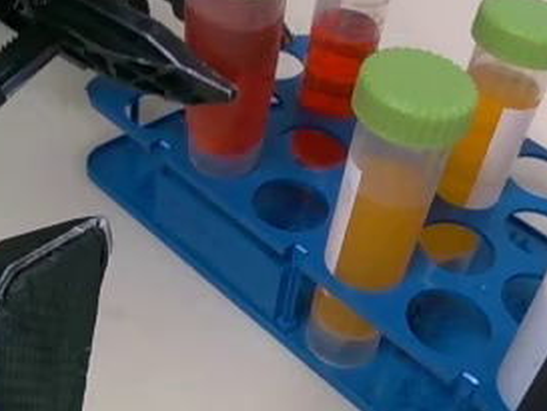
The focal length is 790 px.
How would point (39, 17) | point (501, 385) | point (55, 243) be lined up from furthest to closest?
1. point (39, 17)
2. point (501, 385)
3. point (55, 243)

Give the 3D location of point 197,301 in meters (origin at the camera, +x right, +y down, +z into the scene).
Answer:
(-0.027, 0.035, 0.291)

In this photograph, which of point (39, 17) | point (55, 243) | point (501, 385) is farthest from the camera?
point (39, 17)

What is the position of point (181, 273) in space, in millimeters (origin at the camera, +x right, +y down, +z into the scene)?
(-34, 25, 300)

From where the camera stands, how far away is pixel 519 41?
0.795 feet

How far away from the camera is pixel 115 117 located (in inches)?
11.59

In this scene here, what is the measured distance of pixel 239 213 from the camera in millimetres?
265

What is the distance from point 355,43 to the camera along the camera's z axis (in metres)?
0.294

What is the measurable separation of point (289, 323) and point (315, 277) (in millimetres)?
32

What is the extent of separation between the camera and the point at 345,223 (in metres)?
0.236

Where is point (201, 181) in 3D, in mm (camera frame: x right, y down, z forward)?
(-24, -9, 274)

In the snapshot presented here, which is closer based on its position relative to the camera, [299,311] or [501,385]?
[501,385]

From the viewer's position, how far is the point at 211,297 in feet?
0.964

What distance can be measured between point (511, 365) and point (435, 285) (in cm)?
4.2

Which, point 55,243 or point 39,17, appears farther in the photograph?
point 39,17

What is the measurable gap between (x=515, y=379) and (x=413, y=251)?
50 millimetres

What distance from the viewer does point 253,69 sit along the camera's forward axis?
25.0 centimetres

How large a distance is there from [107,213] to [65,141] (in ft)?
0.156

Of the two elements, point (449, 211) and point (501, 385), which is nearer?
point (501, 385)

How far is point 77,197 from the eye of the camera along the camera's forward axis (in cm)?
32.1

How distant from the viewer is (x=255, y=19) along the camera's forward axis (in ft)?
0.771

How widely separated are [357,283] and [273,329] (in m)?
0.047
